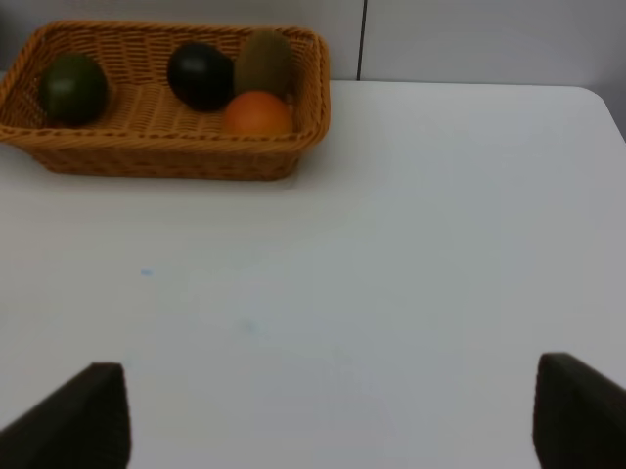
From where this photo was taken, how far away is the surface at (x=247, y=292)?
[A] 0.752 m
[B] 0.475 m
B
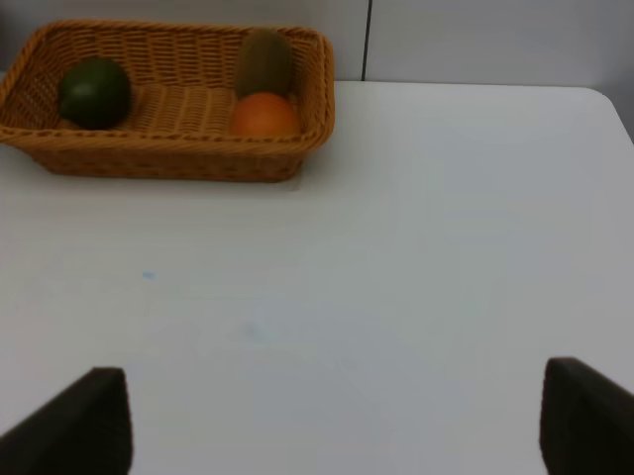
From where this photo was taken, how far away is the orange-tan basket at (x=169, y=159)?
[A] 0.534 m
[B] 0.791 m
A
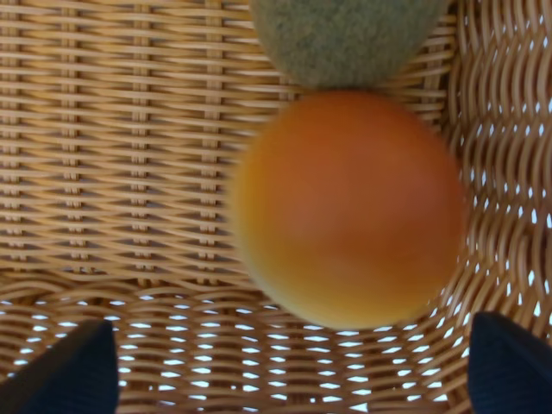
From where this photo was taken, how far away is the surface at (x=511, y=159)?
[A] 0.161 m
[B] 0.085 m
A
